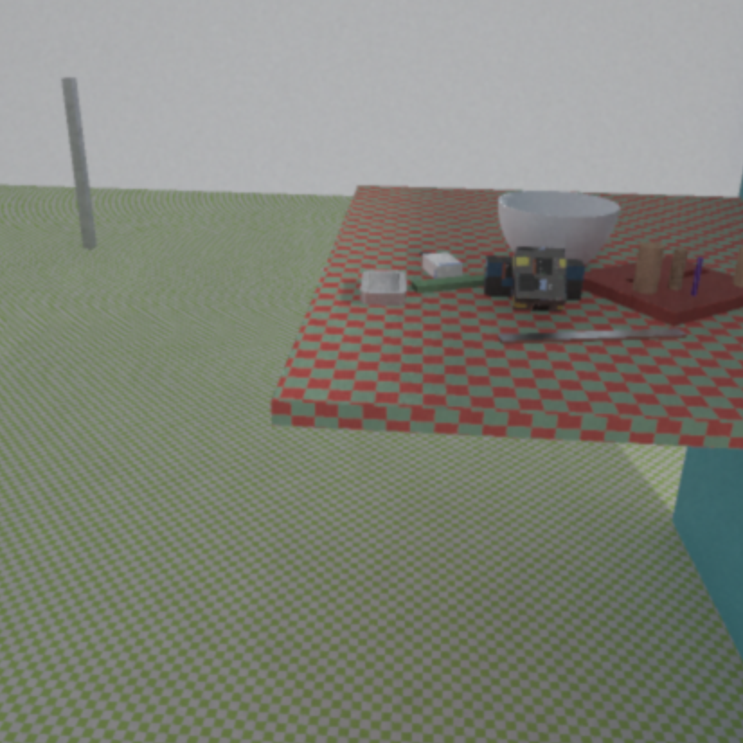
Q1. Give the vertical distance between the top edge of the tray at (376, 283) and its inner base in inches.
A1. 0.3

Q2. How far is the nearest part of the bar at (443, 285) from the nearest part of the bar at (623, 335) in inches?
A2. 6.5

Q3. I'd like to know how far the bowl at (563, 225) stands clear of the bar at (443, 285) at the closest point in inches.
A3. 2.8

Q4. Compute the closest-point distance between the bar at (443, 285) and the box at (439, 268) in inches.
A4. 0.7

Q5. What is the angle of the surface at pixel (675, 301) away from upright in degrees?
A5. 89

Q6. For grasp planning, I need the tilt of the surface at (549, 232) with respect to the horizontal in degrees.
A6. 76

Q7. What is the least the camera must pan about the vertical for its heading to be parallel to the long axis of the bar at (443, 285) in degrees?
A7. 71

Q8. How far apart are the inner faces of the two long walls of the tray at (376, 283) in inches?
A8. 1.6

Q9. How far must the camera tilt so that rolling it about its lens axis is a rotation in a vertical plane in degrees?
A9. 26

